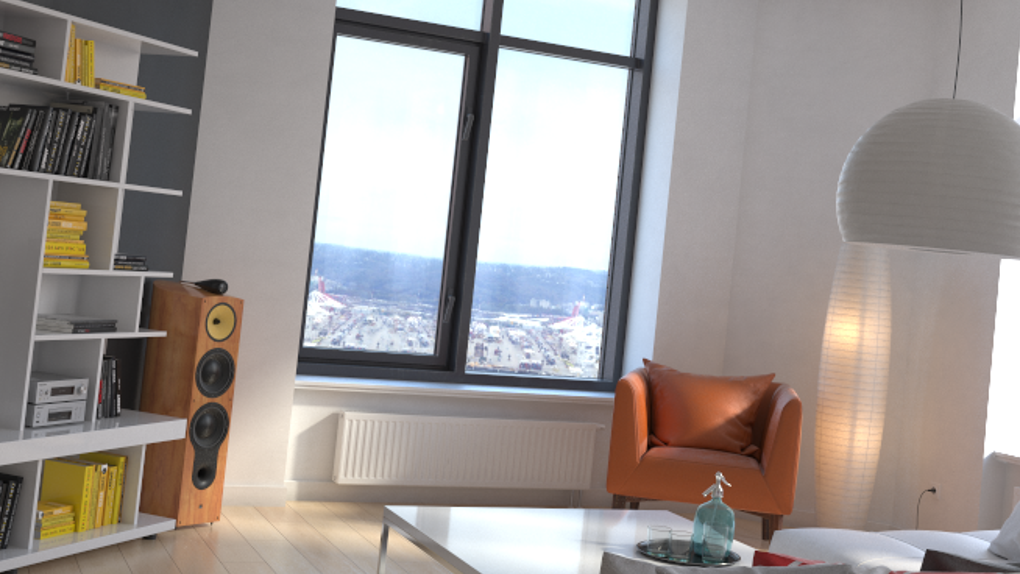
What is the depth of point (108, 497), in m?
5.598
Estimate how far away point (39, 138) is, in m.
5.125
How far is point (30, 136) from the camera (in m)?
5.091
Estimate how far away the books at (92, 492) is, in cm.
553.5
